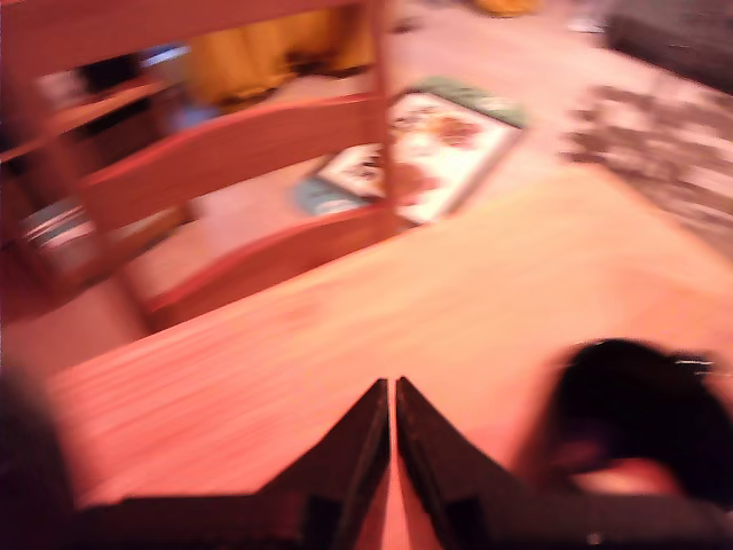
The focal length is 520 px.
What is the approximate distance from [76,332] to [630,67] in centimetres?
211.1

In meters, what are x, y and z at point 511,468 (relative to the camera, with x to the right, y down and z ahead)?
(0.072, 0.097, 0.266)

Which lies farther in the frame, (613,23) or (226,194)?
(613,23)

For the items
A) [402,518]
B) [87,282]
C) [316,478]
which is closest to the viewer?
[316,478]

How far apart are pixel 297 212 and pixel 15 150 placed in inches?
25.78

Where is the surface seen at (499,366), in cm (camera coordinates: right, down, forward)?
(8.3, 5.6, 33.2)

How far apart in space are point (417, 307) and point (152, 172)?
254mm

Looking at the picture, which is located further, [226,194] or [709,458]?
[226,194]

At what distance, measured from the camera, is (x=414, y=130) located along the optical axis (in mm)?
1696

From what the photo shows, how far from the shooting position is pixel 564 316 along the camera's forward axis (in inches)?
14.17

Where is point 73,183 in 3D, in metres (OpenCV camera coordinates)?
(-0.227, -0.073, 0.399)

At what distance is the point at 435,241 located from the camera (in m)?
0.402

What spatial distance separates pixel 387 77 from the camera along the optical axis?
19.64 inches

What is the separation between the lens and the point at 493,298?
0.368m

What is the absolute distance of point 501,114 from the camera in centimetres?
177.9

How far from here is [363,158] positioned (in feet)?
5.214

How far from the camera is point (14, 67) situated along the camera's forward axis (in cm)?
34.0

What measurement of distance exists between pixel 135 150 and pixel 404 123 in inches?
34.30

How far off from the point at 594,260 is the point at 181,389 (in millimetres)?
307

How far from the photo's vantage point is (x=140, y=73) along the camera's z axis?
1.083 metres

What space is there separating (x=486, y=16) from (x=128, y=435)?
7.823ft

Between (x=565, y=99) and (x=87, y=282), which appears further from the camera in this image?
(x=565, y=99)

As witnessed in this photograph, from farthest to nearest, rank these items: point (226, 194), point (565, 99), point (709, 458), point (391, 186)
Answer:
point (565, 99)
point (226, 194)
point (391, 186)
point (709, 458)
